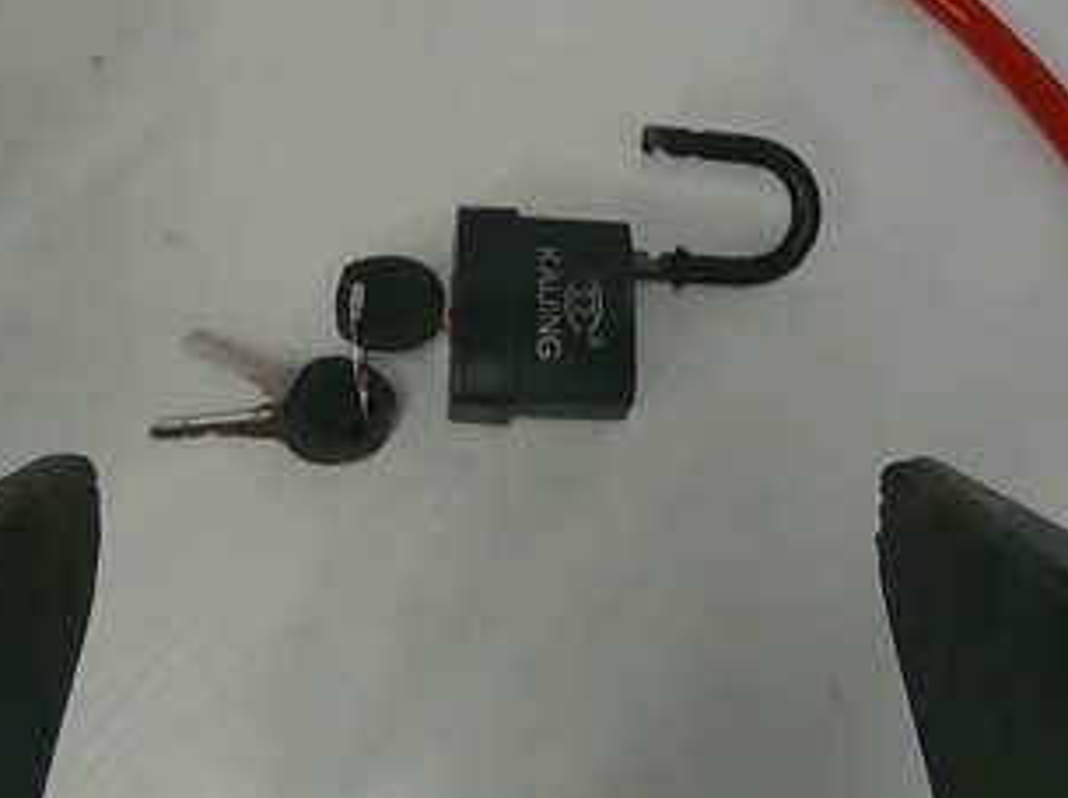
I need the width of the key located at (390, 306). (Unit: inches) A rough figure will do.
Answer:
1
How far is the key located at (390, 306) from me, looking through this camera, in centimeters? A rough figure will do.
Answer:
36
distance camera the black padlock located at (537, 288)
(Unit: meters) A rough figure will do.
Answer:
0.36
